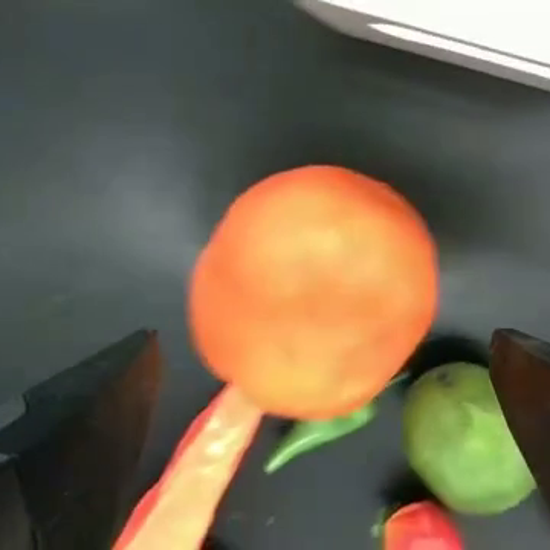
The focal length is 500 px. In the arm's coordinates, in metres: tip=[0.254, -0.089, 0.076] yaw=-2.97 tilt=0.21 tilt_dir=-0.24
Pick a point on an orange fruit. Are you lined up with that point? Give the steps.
Orange fruit: pixel (315, 283)
Spot straight below the gripper: (346, 327)
Error right in the picture ≈ -0.008 m
Error up in the picture ≈ 0.011 m
Picture right, in the arm's axes = (cos(yaw), sin(yaw)) = (cos(-2.97), sin(-2.97)) = (-0.985, -0.171)
Picture up, in the arm's axes = (-sin(yaw), cos(yaw)) = (0.171, -0.985)
Move = error right * picture right + error up * picture up = -0.008 * (-0.985, -0.171) + 0.011 * (0.171, -0.985) = (0.010, -0.009) m
Target = tip + move = (0.254, -0.089) + (0.010, -0.009) = (0.264, -0.098) m
Distance to move = sqrt(0.010^2 + (-0.009)^2) = 0.013 m
Lined up (within 0.02 m)? 0.013 < 0.02, so yes
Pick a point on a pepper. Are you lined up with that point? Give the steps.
Pepper: pixel (168, 521)
Spot straight below the gripper: (346, 327)
Error right in the picture ≈ -0.072 m
Error up in the picture ≈ -0.105 m
Picture right, in the arm's axes = (cos(yaw), sin(yaw)) = (cos(-2.97), sin(-2.97)) = (-0.985, -0.171)
Picture up, in the arm's axes = (-sin(yaw), cos(yaw)) = (0.171, -0.985)
Move = error right * picture right + error up * picture up = -0.072 * (-0.985, -0.171) + (-0.105) * (0.171, -0.985) = (0.053, 0.116) m
Target = tip + move = (0.254, -0.089) + (0.053, 0.116) = (0.307, 0.027) m
Distance to move = sqrt(0.053^2 + 0.116^2) = 0.128 m
Lined up (within 0.02 m)? 0.128 >= 0.02, so no
